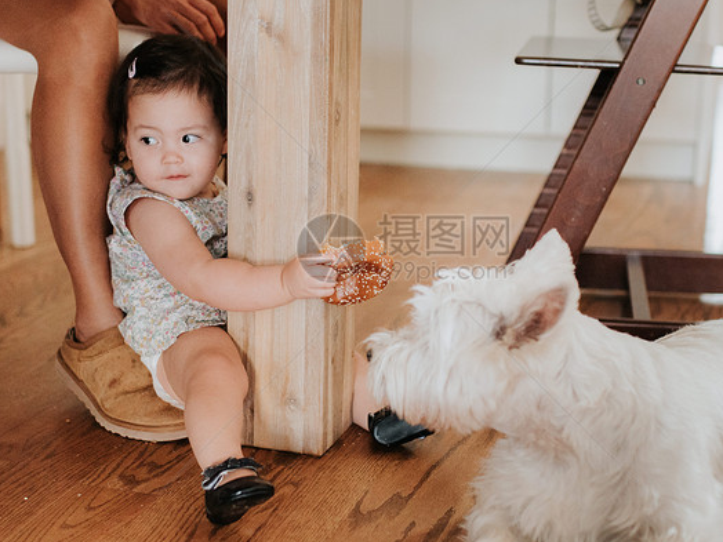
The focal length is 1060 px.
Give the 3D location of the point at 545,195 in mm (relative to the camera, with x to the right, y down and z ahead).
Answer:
(268, -111, 1532)

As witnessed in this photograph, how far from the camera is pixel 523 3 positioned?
9.72 feet

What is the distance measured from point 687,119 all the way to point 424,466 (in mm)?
2018

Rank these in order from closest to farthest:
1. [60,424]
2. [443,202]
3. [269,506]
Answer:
1. [269,506]
2. [60,424]
3. [443,202]

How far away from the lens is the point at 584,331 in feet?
3.05

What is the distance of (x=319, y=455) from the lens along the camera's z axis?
1.26m

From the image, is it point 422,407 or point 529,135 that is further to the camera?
point 529,135

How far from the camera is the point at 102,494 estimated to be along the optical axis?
117cm

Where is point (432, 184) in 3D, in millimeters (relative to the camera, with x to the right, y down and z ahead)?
(195, -239, 2900)

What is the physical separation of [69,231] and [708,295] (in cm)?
121

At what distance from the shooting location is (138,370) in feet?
4.38

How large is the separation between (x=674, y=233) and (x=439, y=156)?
101 cm

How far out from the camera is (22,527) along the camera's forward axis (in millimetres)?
1094

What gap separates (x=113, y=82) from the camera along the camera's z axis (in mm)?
1380

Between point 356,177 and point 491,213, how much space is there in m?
1.30

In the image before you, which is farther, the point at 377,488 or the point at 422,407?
the point at 377,488

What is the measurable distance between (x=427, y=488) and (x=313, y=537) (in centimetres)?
17

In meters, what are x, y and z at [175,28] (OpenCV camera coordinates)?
(-0.26, -0.34, 1.48)

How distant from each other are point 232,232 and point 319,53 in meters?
0.24

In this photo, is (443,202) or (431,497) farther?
(443,202)

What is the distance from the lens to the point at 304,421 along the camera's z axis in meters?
1.26

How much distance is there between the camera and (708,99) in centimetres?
288

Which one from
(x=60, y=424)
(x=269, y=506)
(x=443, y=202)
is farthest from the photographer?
(x=443, y=202)
